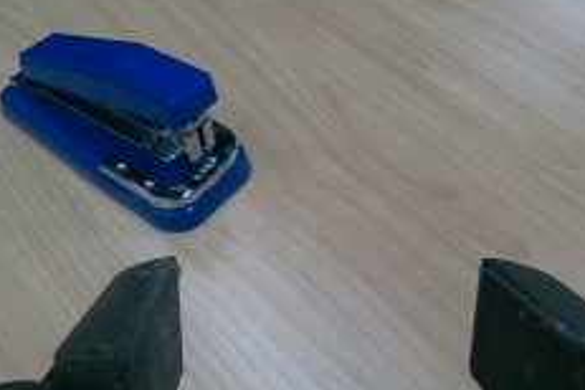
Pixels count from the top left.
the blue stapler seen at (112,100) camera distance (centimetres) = 22.8
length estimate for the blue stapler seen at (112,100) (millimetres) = 114
